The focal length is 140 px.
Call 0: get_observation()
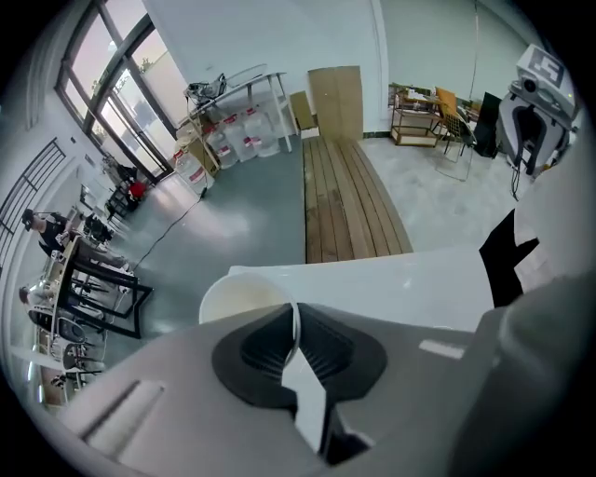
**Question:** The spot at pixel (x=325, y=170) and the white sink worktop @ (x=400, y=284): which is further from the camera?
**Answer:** the spot at pixel (x=325, y=170)

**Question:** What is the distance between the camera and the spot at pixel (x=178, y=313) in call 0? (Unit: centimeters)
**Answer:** 73 centimeters

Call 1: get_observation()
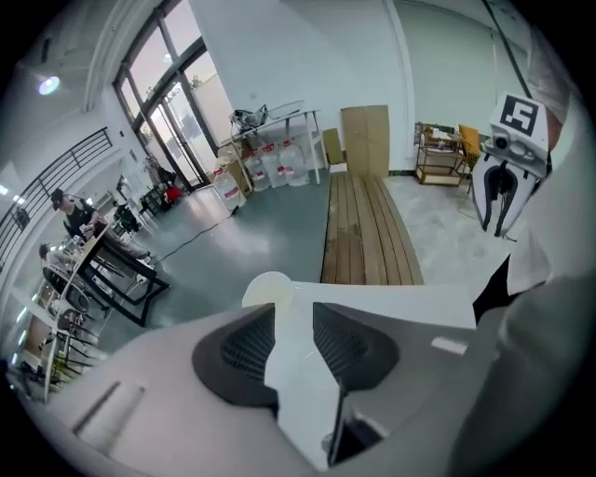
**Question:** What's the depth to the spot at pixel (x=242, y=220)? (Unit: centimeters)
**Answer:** 146 centimeters

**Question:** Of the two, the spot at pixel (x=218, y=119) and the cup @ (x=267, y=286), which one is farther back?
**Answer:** the spot at pixel (x=218, y=119)

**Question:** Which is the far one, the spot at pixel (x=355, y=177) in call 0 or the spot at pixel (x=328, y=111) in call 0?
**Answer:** the spot at pixel (x=328, y=111) in call 0

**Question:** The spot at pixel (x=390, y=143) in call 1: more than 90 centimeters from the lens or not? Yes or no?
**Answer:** yes

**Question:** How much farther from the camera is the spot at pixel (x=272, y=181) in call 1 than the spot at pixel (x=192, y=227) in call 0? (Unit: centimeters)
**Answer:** 65 centimeters

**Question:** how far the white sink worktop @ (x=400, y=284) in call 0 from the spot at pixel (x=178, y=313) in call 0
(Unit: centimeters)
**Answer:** 121 centimeters

